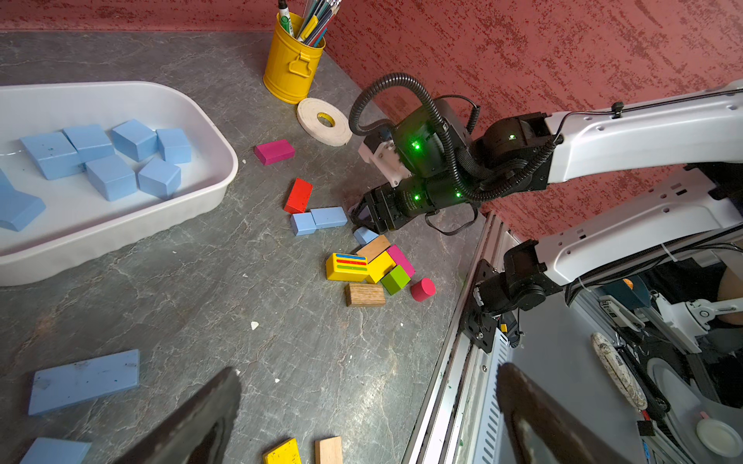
For the tool tip to get to the blue brick seen at (91, 142), move it 11.9 inches to the left, 1.6 inches up and 9.2 inches forward.
Relative to the jaws, the side-to-side position of the white plastic tub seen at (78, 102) is 12.3 inches to the left.
In the gripper's forward direction, the gap from the tips to the white plastic tub measures 9.7 inches.
Lining the jaws up with the light blue building block seen at (65, 385) requires a translation of 9.4 inches to the left and 4.2 inches down.
The distance between the lens and the light blue building block seen at (65, 385) is 8.1 inches.
